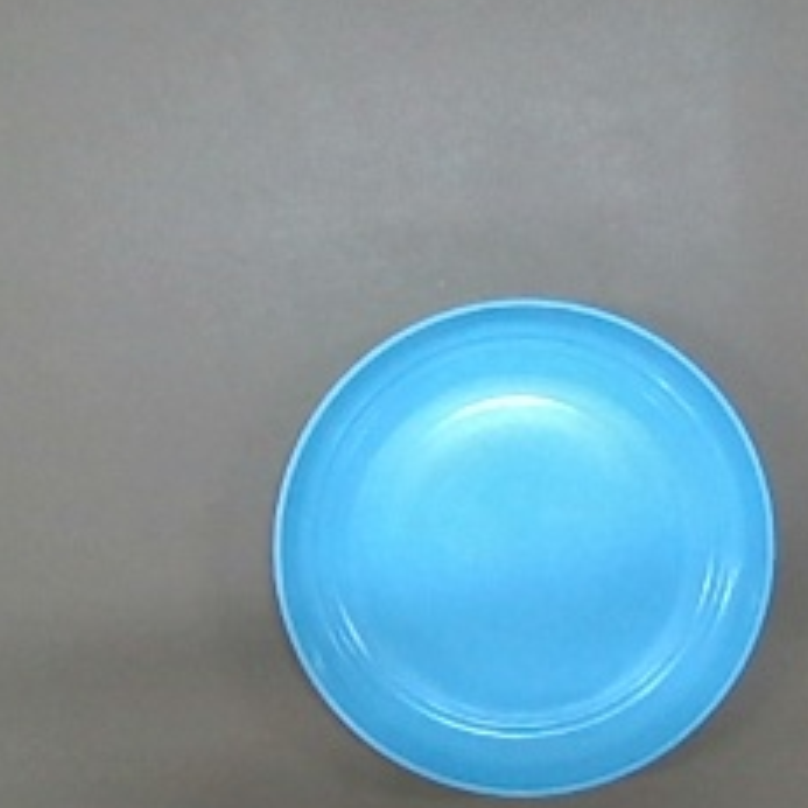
To fit around the blue plate, the fingers should spread 19.5 cm.
Seen from the camera, the blue plate lies at a depth of 55.1 cm.
